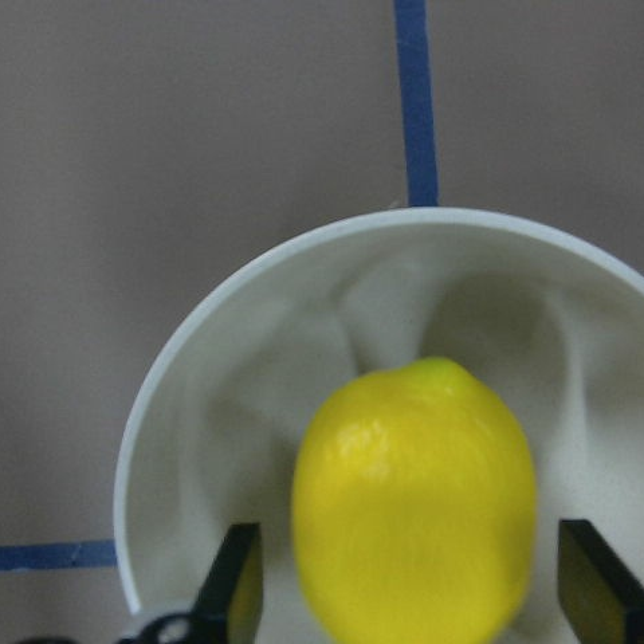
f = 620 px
Input: The distance from the gripper fingertips to the yellow lemon is what in centimetres? Roughly is fine. Digits only.
Output: 2
Input: Along the approach vector, what's the offset from the TCP to the bowl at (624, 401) in centimetres? Roughly is fine. Digits only.
Output: 4
Input: What's the horizontal offset of the bowl from the tool tip in this view in centimetres? Roughly is fine. Digits only. Count right as positive.
Output: 7
